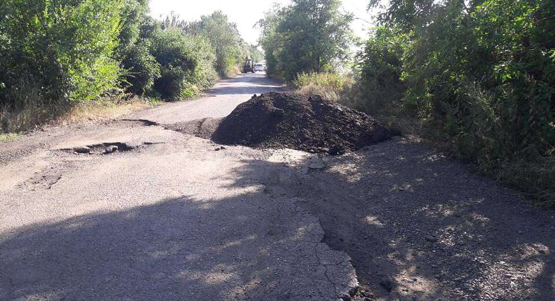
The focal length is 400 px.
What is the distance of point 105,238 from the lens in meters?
4.25

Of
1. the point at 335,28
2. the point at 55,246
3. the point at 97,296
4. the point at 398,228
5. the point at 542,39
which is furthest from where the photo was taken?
the point at 335,28

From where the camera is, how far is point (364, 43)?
13656 millimetres

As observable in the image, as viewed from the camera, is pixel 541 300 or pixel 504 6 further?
pixel 504 6

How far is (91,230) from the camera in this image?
4.48m

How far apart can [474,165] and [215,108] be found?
1071 cm

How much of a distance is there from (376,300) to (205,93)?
2328 centimetres

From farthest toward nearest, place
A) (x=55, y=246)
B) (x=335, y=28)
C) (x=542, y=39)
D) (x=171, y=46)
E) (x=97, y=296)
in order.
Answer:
(x=335, y=28) > (x=171, y=46) > (x=542, y=39) > (x=55, y=246) > (x=97, y=296)

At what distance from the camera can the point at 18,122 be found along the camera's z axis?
1014 cm

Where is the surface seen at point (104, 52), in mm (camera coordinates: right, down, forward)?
(-5537, -3134, 12695)

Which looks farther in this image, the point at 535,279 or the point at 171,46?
the point at 171,46

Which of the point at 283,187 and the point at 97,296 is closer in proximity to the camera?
the point at 97,296

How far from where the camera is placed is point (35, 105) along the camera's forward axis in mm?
10977

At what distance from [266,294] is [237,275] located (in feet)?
1.26

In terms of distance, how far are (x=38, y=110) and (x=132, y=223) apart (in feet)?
26.8

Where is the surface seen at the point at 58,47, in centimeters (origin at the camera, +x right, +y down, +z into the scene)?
(-610, -285, 1103)

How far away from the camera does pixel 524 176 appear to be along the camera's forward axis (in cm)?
561

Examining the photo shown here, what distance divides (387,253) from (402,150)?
492 cm

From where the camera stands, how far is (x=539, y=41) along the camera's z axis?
5969 mm

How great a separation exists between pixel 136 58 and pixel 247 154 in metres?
11.3

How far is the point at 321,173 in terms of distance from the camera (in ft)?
24.3

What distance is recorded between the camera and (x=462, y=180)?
6.52 metres

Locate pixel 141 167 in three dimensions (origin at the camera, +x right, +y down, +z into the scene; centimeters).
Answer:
(-249, 31, 727)
